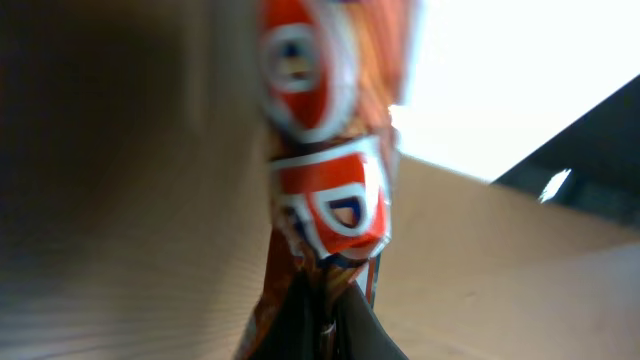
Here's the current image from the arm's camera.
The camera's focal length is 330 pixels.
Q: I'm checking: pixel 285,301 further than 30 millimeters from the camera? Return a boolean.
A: true
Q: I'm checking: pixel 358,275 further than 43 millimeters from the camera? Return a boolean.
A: true
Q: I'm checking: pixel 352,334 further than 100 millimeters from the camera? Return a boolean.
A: false
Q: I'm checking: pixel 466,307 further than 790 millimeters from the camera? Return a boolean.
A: false
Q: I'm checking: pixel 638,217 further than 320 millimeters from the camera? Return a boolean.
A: true
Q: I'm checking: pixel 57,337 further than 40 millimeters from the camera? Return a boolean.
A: true
